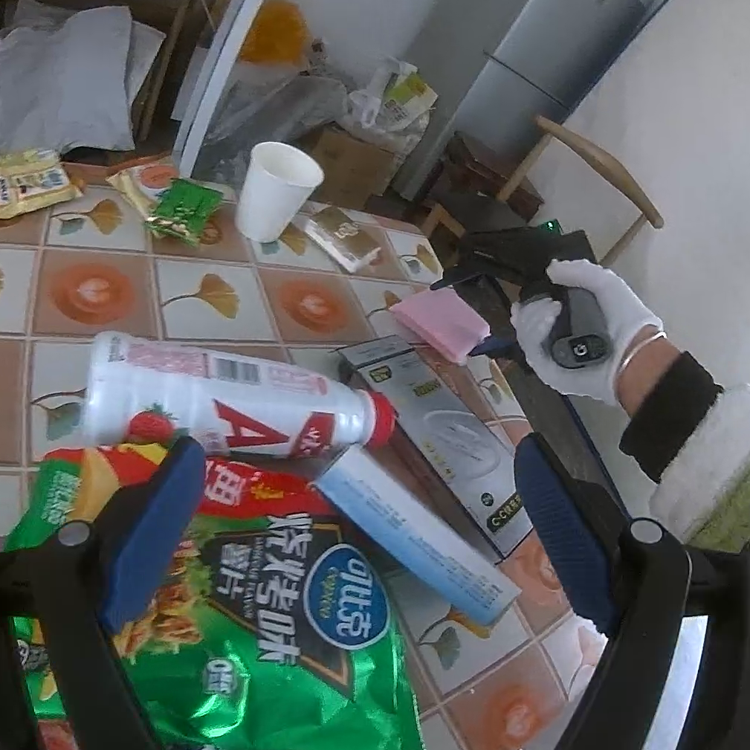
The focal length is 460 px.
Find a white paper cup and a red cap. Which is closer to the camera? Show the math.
White paper cup: pixel (278, 192), depth ≈ 40.6 cm
Red cap: pixel (381, 418), depth ≈ 30.2 cm
Compare the depths: 30.2 < 40.6
Closer: red cap
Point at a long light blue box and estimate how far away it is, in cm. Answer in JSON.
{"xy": [419, 542], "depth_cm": 22.0}
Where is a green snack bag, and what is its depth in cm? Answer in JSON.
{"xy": [285, 653], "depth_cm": 15.4}
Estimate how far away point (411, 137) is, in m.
1.741
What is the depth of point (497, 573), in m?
0.218
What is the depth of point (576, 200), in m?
1.558
